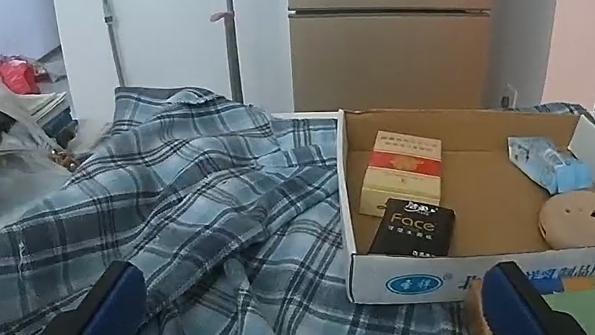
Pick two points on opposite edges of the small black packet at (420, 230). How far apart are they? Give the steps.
Real size ≈ 4.6 cm
Endpoints: (379, 225), (451, 235)
Size in the image = √((451 - 379)² + (235 - 225)²) = 73 px
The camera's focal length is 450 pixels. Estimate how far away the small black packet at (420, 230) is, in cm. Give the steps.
Depth = focal length × real size / size in the image = 450 × 4.6 / 73 = 28.4 cm
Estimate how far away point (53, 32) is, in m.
3.141
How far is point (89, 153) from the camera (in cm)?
40.8
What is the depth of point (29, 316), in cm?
19.1
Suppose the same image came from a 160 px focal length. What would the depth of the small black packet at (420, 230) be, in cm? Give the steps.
Depth = focal length × real size / size in the image = 160 × 4.6 / 73 = 10.1 cm
